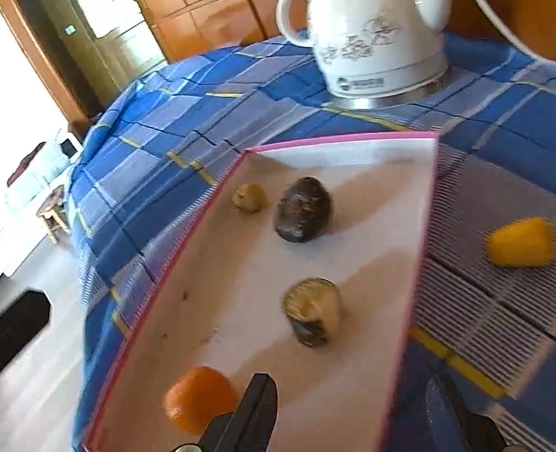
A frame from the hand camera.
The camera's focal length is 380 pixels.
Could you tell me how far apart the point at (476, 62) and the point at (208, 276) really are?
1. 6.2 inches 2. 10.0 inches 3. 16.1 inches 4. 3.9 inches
3. 16.1 inches
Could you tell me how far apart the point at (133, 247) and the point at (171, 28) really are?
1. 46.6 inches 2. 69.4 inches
1. 46.6 inches
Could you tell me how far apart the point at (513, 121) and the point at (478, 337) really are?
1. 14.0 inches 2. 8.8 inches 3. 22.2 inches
2. 8.8 inches
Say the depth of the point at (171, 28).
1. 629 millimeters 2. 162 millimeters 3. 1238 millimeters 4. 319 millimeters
3. 1238 millimeters
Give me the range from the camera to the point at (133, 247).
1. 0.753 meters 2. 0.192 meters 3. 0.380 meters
3. 0.380 meters
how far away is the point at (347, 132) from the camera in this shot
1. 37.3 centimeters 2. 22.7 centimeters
1. 37.3 centimeters
